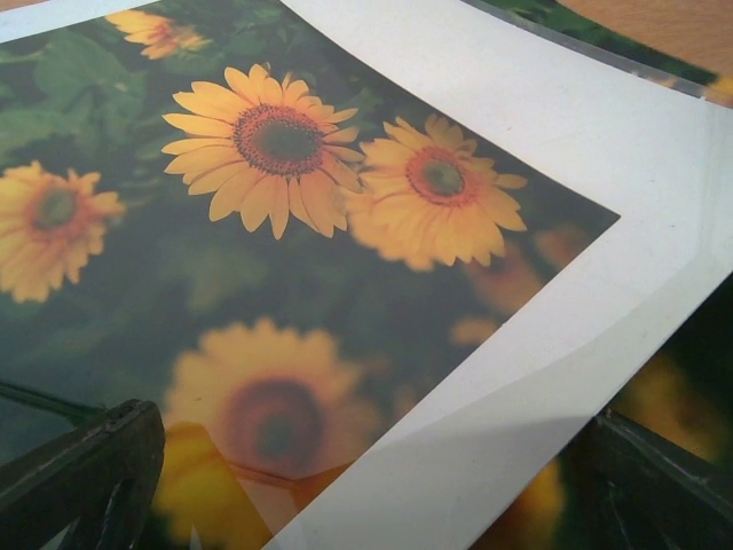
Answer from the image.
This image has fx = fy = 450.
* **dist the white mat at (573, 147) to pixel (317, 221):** 0.098 m
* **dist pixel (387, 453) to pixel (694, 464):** 0.062 m
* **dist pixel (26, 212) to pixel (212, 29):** 0.096 m
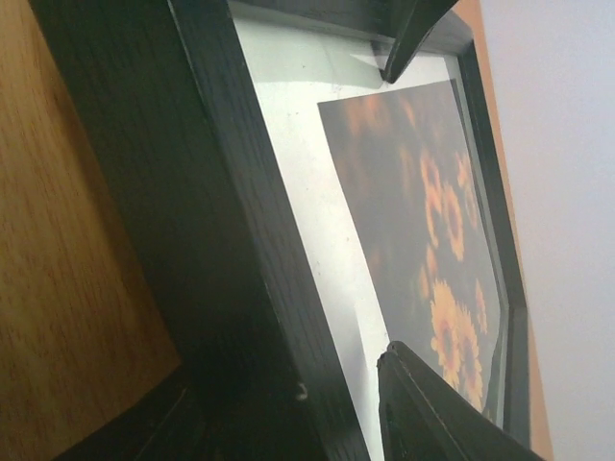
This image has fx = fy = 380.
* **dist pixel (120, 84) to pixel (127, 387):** 0.081 m
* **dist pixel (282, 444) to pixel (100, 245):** 0.070 m
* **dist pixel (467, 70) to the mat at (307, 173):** 0.302 m
